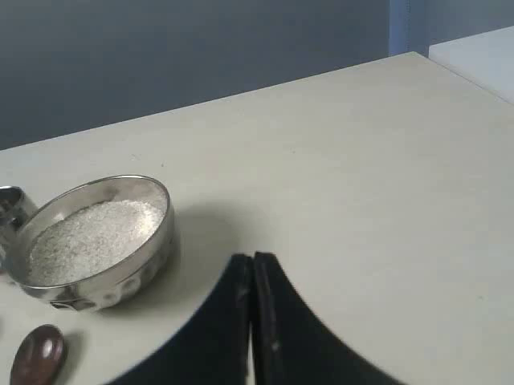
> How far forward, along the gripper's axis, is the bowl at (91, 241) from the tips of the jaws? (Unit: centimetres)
22.6
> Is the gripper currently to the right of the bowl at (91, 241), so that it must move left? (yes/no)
yes
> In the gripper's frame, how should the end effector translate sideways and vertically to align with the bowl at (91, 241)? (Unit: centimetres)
15.0 left; 11.5 down
